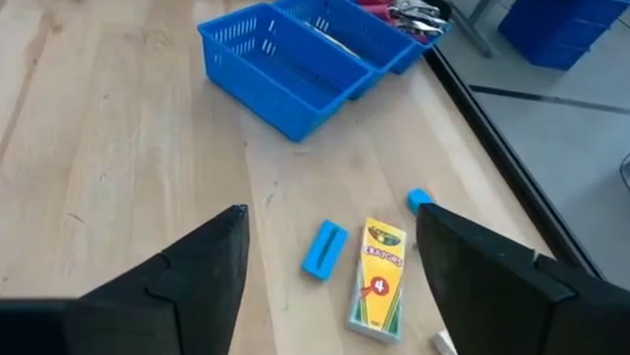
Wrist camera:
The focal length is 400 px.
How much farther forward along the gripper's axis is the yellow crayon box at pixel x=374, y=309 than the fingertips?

129 mm

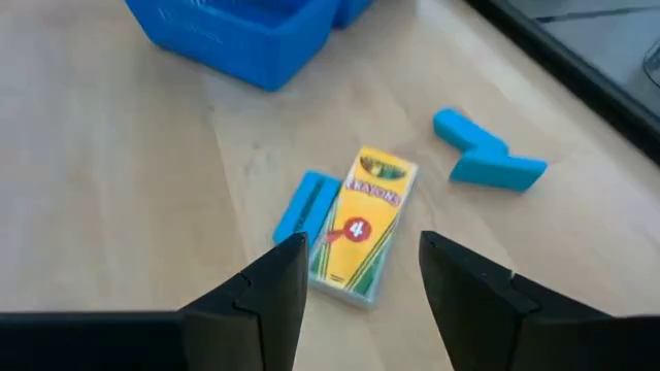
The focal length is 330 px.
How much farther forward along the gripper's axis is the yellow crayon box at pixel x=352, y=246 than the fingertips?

52 mm

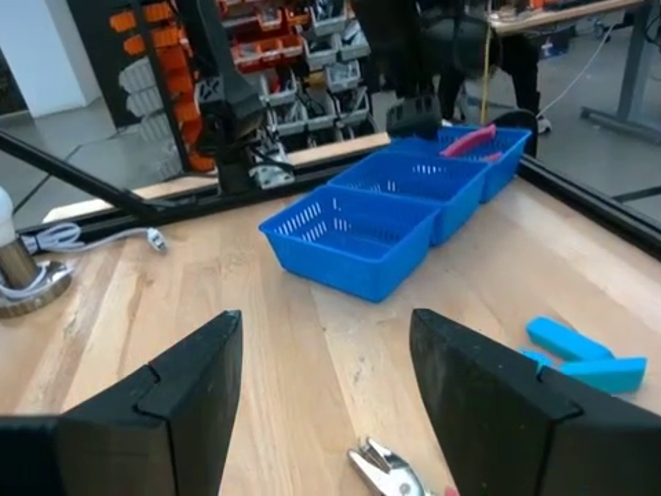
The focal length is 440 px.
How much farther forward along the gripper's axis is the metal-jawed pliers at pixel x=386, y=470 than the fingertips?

110 mm

